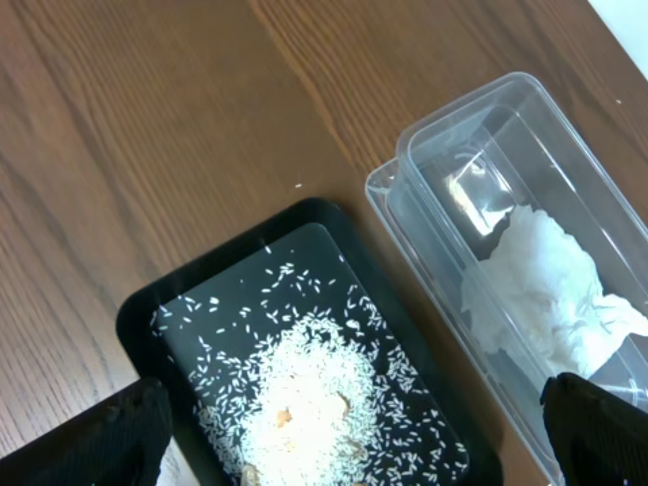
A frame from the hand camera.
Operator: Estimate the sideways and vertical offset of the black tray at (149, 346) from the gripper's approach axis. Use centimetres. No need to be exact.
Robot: left by 16 / down by 15
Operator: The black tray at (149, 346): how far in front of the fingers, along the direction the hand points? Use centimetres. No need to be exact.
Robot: 20
